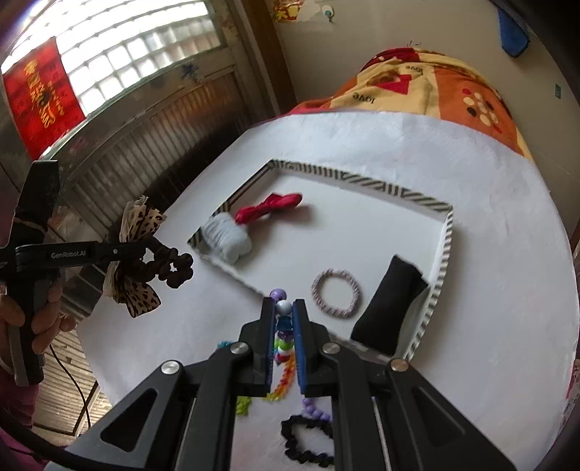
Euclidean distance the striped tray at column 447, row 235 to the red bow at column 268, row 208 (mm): 260
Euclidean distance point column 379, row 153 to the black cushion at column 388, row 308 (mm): 297
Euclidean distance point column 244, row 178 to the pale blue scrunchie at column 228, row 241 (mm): 205
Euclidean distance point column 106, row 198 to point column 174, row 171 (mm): 212
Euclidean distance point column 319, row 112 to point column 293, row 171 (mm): 194
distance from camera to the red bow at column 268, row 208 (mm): 334
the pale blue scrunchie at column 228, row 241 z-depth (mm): 299
